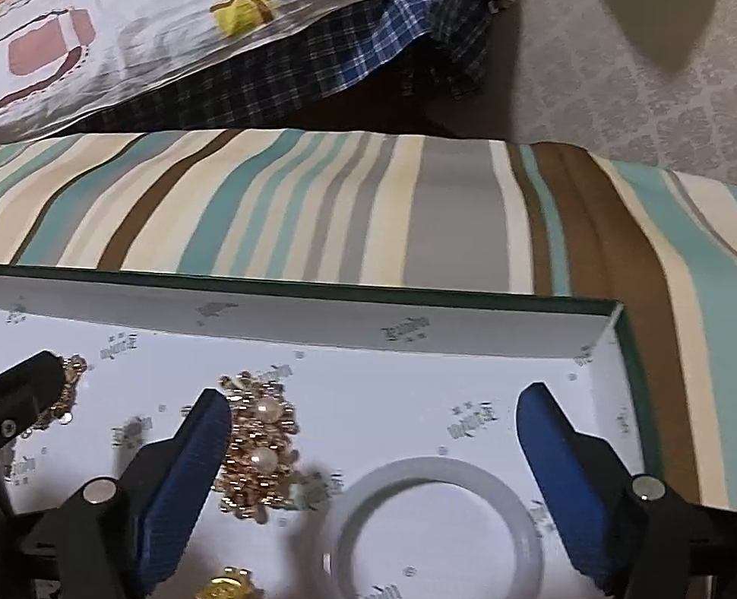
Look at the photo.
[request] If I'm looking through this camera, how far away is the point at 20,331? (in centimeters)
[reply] About 18.9 cm
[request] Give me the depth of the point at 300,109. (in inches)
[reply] About 25.9 in
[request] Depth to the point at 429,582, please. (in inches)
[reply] About 5.0 in
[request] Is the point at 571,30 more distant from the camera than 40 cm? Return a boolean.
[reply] True
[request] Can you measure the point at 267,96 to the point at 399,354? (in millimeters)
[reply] About 561 mm
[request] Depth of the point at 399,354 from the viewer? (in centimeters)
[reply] About 17.9 cm
